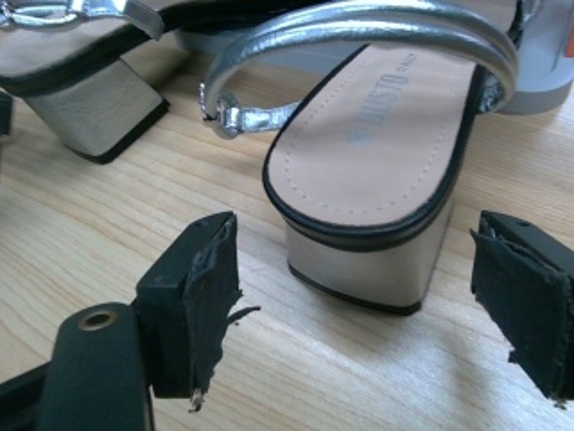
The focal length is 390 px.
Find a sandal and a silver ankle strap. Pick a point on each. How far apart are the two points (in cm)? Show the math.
Sandal: at (363, 160), depth: about 10.7 cm
Silver ankle strap: at (445, 27), depth: about 9.1 cm
Difference across the image: about 3.4 cm
Depth difference = 10.7 - 9.1 = 1.6 cm
Total distance = sqrt(difference across the image^2 + depth difference^2) = sqrt(3.4^2 + 1.6^2) = 3.8 cm
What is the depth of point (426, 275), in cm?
12.9
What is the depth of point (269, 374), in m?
0.13
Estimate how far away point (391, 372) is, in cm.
12.2
